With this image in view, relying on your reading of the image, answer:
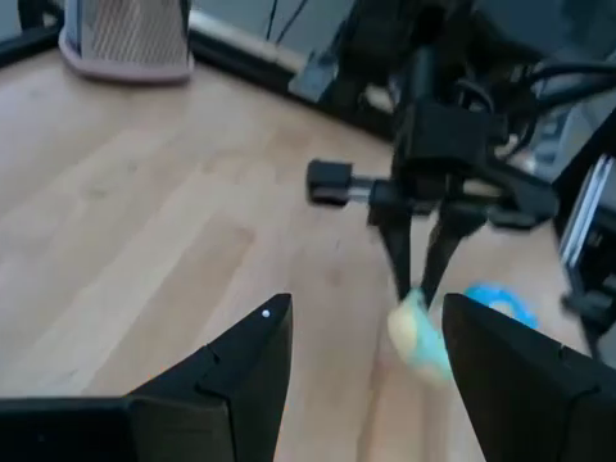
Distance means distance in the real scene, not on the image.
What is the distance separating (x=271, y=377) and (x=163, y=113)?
0.496m

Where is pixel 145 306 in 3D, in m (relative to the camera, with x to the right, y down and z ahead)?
(-0.126, 0.059, 0.329)

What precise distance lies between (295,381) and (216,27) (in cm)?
61.7

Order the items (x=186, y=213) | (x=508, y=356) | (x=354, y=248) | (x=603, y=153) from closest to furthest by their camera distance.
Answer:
(x=508, y=356), (x=186, y=213), (x=354, y=248), (x=603, y=153)

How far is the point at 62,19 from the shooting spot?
55.7 cm

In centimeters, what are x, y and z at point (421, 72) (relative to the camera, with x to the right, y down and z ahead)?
(8.3, -11.5, 29.9)

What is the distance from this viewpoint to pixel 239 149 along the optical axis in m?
0.508

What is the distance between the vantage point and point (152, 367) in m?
0.297

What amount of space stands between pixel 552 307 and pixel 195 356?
500 millimetres

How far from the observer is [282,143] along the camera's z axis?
1.783ft

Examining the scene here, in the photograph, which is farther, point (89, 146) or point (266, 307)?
point (89, 146)

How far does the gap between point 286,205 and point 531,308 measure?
11.72 inches

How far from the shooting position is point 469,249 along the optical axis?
0.497 m

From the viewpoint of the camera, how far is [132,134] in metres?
0.472

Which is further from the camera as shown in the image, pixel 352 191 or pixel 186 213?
pixel 186 213

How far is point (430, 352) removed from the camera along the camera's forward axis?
285 mm

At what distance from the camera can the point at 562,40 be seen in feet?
0.841
